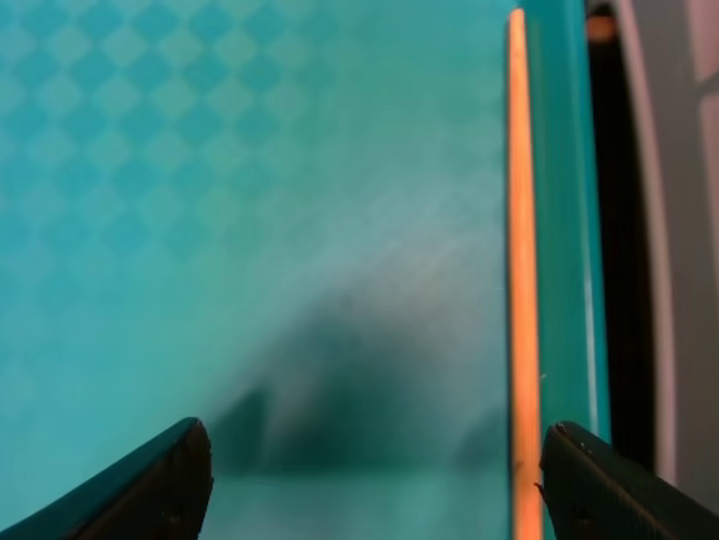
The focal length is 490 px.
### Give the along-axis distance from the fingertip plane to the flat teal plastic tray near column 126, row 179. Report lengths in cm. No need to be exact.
7 cm.

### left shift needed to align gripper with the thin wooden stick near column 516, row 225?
Nope.

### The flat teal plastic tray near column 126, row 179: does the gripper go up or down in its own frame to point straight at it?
Up.

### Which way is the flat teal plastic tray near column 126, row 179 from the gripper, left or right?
Left.

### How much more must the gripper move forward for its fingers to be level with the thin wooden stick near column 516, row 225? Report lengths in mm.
65 mm.

